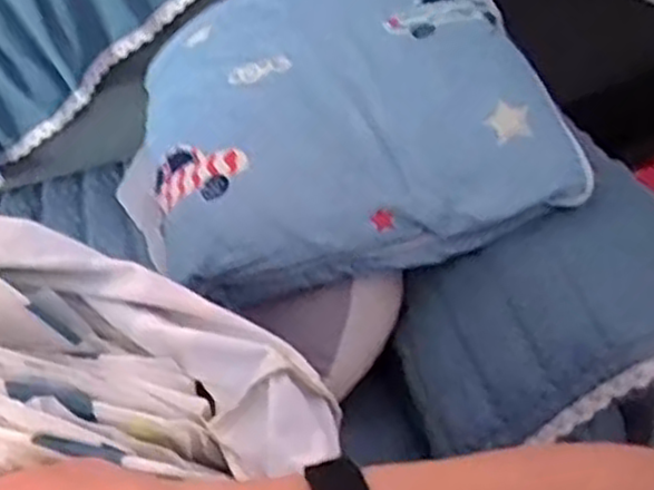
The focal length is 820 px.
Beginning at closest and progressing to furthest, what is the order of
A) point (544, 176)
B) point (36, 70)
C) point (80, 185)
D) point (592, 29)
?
point (544, 176) → point (36, 70) → point (80, 185) → point (592, 29)

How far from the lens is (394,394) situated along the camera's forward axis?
675 mm

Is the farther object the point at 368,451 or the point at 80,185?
the point at 80,185

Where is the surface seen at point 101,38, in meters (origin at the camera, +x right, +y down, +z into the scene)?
(-0.223, -0.204, 0.801)

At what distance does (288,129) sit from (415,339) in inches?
7.92

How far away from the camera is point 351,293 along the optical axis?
25.98 inches

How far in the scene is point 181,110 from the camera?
2.291 ft

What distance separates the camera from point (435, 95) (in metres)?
0.635

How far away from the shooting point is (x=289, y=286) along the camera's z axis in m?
0.648

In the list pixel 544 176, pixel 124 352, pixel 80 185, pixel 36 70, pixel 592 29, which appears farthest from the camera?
pixel 592 29

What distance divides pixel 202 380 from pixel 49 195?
530 millimetres

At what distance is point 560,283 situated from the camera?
597 mm

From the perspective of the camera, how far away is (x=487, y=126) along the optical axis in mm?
621

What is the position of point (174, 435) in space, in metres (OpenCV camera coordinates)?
(-0.086, 0.107, 0.465)

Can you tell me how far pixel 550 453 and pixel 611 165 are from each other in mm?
375

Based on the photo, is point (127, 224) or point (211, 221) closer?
point (211, 221)

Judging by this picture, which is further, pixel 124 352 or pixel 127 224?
pixel 127 224

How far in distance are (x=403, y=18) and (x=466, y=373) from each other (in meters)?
0.300

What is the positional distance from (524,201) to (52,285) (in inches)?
13.49

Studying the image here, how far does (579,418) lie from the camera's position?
603 mm

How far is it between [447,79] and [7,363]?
1.253 ft

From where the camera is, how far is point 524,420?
60.6cm

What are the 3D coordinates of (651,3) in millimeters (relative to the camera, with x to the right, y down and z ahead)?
(391, -291, 994)
